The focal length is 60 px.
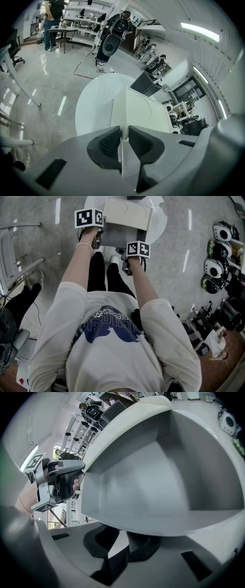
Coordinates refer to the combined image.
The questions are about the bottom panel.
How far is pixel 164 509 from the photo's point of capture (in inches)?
3.06

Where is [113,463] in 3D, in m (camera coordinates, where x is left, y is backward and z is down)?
(0.026, -0.154, -0.076)

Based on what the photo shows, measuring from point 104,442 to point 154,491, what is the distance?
13.6 centimetres

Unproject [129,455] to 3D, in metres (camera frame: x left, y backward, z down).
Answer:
(-0.017, -0.128, -0.084)

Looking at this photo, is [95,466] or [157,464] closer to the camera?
[157,464]

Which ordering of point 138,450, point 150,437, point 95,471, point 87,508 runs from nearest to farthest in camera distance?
point 150,437 < point 138,450 < point 87,508 < point 95,471

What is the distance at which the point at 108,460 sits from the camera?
14.5 cm

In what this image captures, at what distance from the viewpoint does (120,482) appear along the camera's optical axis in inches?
5.47

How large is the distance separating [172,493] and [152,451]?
0.283 ft

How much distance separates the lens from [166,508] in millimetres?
75

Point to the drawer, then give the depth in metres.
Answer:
(153, 476), 0.092 metres

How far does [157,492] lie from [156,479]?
21 mm

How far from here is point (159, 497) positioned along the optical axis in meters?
0.083

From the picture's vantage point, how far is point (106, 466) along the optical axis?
166 millimetres

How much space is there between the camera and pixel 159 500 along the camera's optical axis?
8.3 cm

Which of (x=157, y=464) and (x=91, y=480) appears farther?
(x=91, y=480)

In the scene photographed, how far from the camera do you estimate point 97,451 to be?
0.345 feet
